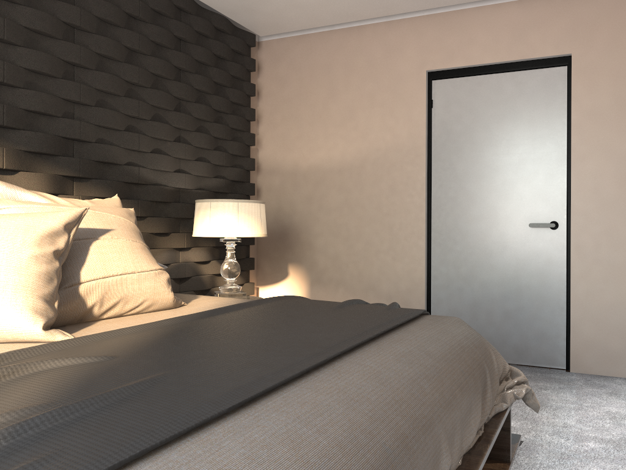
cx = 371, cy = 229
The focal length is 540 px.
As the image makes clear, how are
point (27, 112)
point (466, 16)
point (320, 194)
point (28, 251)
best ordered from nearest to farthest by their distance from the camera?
1. point (28, 251)
2. point (27, 112)
3. point (466, 16)
4. point (320, 194)

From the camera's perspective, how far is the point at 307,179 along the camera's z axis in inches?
170

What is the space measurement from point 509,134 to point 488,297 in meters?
1.15

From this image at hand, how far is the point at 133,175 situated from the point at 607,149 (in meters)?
2.95

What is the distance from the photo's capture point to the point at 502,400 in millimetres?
2026

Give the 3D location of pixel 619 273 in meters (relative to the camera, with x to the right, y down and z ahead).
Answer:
(1.57, 0.28, 3.42)

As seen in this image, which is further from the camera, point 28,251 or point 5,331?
point 28,251

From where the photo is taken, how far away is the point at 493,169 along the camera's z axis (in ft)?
12.4

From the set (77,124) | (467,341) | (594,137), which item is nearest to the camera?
(467,341)

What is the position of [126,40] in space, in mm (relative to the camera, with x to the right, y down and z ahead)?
(-1439, -1109, 3150)

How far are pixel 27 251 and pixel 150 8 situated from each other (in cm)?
236

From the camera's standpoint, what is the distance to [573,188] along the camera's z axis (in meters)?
3.53

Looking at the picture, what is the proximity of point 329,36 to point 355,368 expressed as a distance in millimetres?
3481

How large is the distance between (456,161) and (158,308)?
2.50 meters

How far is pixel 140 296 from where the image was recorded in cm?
187

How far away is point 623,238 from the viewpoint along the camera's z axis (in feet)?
11.2

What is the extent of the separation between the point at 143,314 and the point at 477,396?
1.19m

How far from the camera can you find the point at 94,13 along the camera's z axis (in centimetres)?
295

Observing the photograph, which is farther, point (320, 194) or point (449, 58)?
point (320, 194)

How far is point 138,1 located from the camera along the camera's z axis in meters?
3.21

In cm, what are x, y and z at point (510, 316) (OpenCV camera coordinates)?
(96, 60, 374)

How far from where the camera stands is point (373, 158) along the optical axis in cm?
409

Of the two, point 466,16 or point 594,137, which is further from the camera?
point 466,16
